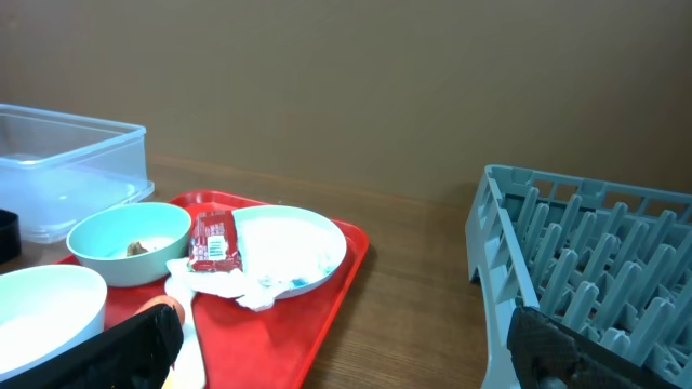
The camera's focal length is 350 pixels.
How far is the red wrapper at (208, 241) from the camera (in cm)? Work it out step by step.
Real size ≈ 4.7 cm
Edge pixels: (190, 241), (236, 241)
Size in pixels = 236 - 190 = 46 px
Depth = focal length * real size / size in pixels = 350 * 4.7 / 46 = 35.8 cm
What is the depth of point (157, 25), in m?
0.617
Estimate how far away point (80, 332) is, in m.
0.255
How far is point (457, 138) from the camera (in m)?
0.571
